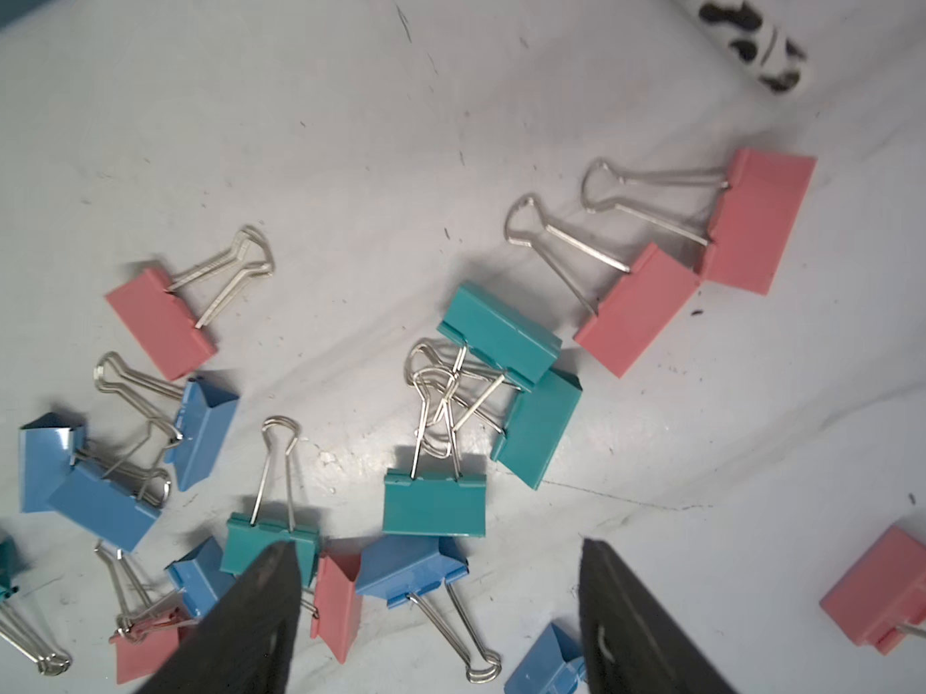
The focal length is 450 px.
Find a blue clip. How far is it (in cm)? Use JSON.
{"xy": [411, 564], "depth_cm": 22.3}
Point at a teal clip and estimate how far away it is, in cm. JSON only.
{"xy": [434, 507], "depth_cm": 21.9}
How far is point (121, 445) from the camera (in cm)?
25.3
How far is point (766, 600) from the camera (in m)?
0.218
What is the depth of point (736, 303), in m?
0.193
